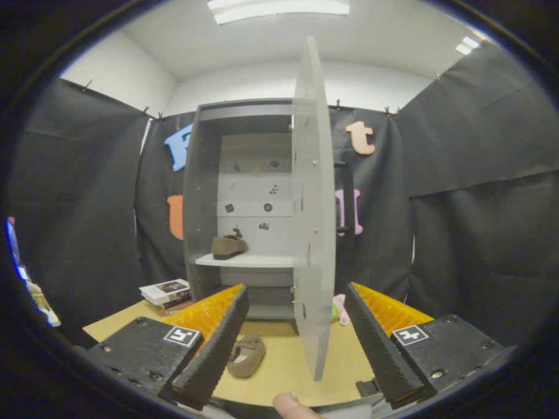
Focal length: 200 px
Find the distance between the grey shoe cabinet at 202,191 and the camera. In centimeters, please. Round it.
The distance between the lens and the grey shoe cabinet at 202,191 is 70 cm.
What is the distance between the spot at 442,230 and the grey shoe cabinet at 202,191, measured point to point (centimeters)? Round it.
From the spot at 442,230 to the grey shoe cabinet at 202,191 it is 114 cm.
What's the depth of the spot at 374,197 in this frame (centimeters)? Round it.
The distance from the camera to the spot at 374,197 is 99 cm.
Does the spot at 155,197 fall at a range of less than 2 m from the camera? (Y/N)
Y
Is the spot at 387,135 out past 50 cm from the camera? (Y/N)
Y
